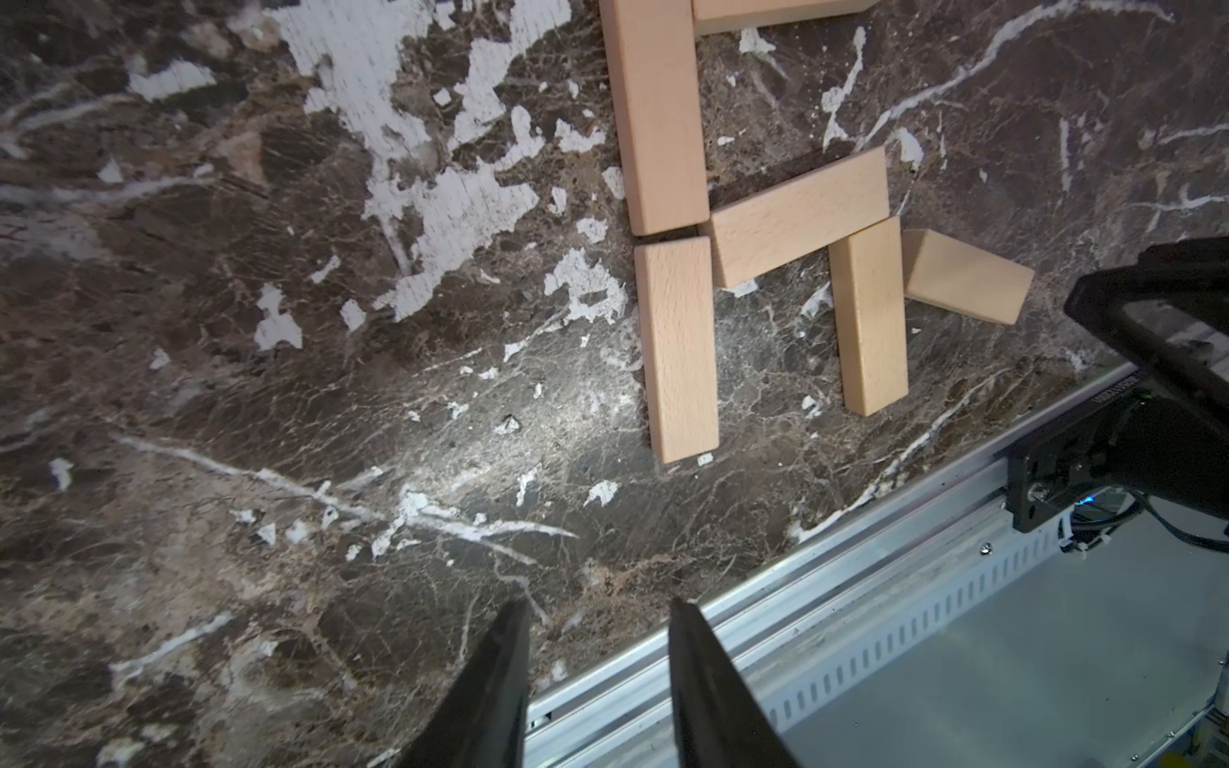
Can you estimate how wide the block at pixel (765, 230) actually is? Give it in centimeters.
3
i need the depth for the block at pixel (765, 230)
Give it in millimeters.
178
